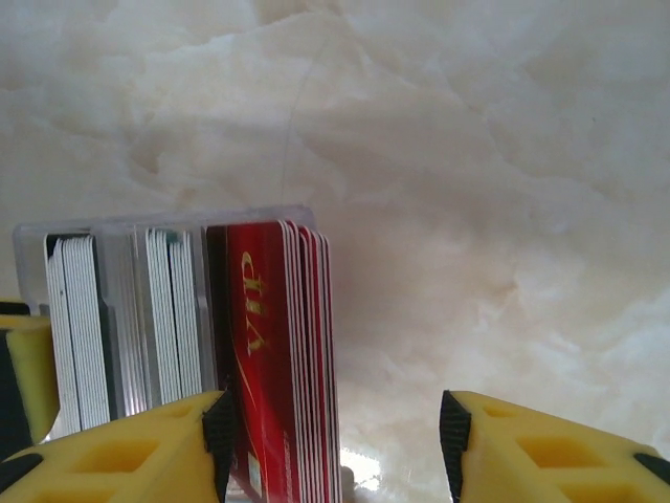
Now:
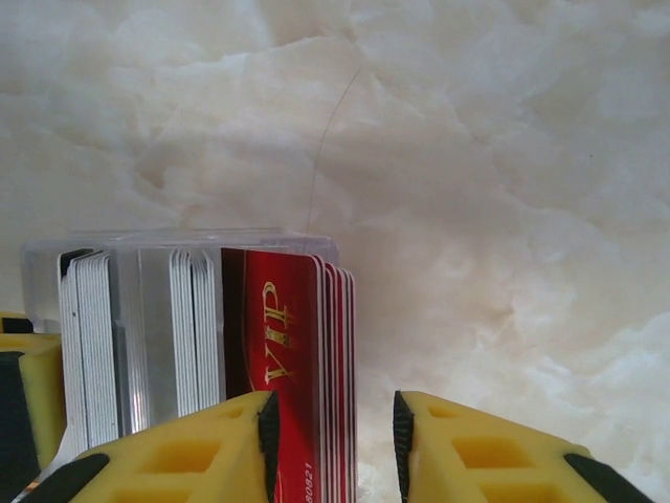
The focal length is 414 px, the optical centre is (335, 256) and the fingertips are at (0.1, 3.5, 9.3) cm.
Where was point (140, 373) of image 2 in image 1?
[132, 352]
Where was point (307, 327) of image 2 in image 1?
[280, 294]
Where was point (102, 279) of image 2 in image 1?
[87, 257]
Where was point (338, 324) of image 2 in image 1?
[314, 289]
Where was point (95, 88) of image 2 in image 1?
[88, 78]
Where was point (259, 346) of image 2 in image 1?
[241, 319]
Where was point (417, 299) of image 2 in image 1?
[414, 275]
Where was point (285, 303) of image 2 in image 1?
[259, 272]
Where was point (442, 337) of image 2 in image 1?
[442, 315]
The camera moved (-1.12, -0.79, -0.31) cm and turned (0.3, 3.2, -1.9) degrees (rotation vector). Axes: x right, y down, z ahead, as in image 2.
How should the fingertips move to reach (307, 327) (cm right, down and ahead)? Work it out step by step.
Same point in image 1: (280, 294)
Lens distortion: small
With the camera's turn undone = (280, 294) rotated by (-0.3, -3.2, 1.9) degrees = (255, 294)
Shift in x = 255 − 307 = -52 px
Pixels from centre = 255 − 335 = -80 px
Depth = (focal length × move right − pixels from centre × move ahead) ÷ shift = (414 × (-1.12) − (-80) × (-0.31)) ÷ (-52) = (-463.68 − 24.8) ÷ (-52) = -488.48 ÷ (-52) = 9.4 cm
Right of the camera = (x − centre x) × depth ÷ focal length = (307 − 335) × 9.4 ÷ 414 = -0.6 cm
Down from the camera = (y − centre y) × depth ÷ focal length = (327 − 256) × 9.4 ÷ 414 = 1.6 cm
From the fingertips = (right, down, depth) − fingertips = (-0.6, 1.6, 9.4) − (0.1, 3.5, 9.3) = (-0.7, -1.9, 0.1) cm
Would the fingertips close on that exact spot? maybe
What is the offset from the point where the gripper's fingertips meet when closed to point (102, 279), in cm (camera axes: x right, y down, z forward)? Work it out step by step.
Same point in image 1: (87, 257)
Lens distortion: small
With the camera's turn undone = (87, 257) rotated by (-0.3, -3.2, 1.9) degrees = (55, 250)
Shift in x = 55 − 102 = -47 px
Pixels from centre = 55 − 335 = -280 px
Depth = (focal length × move right − pixels from centre × move ahead) ÷ shift = (414 × (-1.12) − (-280) × (-0.31)) ÷ (-47) = (-463.68 − 86.8) ÷ (-47) = -550.48 ÷ (-47) = 11.7 cm
Right of the camera = (x − centre x) × depth ÷ focal length = (102 − 335) × 11.7 ÷ 414 = -6.6 cm
Down from the camera = (y − centre y) × depth ÷ focal length = (279 − 256) × 11.7 ÷ 414 = 0.6 cm
From the fingertips = (right, down, depth) − fingertips = (-6.6, 0.6, 11.7) − (0.1, 3.5, 9.3) = (-6.7, -2.9, 2.4) cm
Would the fingertips close on that exact spot? no
